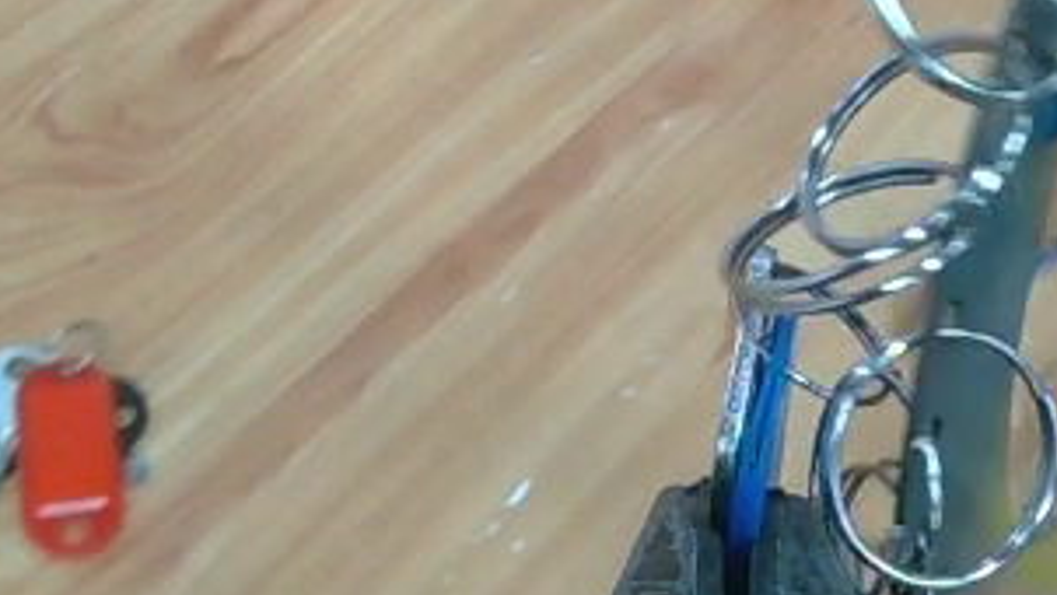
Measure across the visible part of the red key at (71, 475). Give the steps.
Actual span ≈ 4.6 cm
Edges: (71, 365), (71, 558)
Span in pixels = 558 - 365 = 193 px
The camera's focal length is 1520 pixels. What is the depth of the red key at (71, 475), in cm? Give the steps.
Distance from the camera = focal length * actual span / span in pixels = 1520 * 4.6 / 193 = 36.2 cm
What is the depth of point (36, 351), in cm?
36.5
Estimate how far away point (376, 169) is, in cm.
40.4
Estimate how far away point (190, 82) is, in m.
0.407
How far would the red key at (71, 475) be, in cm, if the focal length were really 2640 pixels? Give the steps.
Distance from the camera = focal length * actual span / span in pixels = 2640 * 4.6 / 193 = 62.9 cm
